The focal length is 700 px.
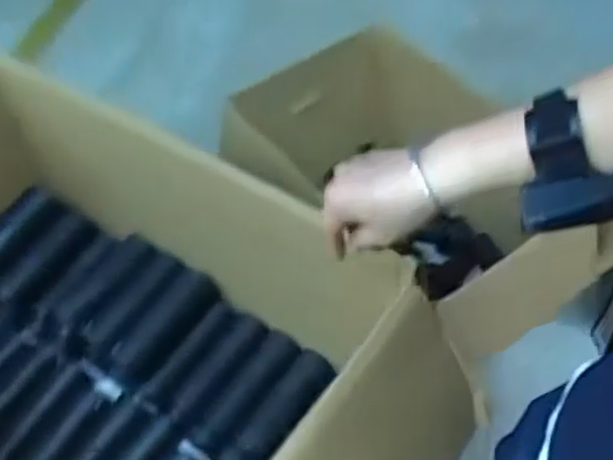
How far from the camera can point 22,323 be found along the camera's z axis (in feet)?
3.428

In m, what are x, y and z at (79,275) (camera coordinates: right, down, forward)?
(-0.338, 0.072, 1.062)

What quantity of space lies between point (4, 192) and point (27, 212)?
3.9cm

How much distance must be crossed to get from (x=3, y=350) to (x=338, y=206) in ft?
2.371

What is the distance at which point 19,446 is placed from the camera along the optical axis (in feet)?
3.205

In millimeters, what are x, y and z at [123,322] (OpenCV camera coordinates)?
(-234, 121, 900)

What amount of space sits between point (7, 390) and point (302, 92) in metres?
0.865

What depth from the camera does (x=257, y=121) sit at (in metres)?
1.601

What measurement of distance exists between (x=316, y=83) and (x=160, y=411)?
2.792ft

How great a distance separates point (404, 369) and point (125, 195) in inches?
18.65

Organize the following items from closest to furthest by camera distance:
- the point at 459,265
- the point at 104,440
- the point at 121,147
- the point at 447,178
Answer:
the point at 447,178 < the point at 121,147 < the point at 104,440 < the point at 459,265

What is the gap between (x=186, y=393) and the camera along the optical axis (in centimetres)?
93.6

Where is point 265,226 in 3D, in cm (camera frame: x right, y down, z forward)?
(-4.8, -0.1, 83.7)

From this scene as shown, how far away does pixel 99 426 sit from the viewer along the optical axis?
0.962 metres

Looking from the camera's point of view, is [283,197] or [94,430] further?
[94,430]

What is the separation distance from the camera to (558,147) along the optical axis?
18.38 inches

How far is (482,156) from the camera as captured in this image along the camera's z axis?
486 millimetres

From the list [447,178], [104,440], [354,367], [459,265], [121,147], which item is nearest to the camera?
[447,178]

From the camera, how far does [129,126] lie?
0.792m

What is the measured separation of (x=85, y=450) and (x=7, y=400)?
0.159m

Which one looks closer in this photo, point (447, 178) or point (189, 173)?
point (447, 178)

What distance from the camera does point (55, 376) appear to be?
103.5 cm

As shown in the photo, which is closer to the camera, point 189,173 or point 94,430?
point 189,173
